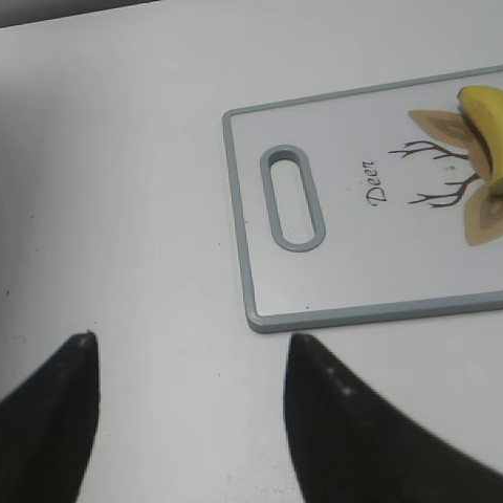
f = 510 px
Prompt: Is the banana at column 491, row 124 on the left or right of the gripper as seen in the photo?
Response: I'm going with right.

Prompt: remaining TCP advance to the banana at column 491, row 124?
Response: About 29.4 cm along the axis.

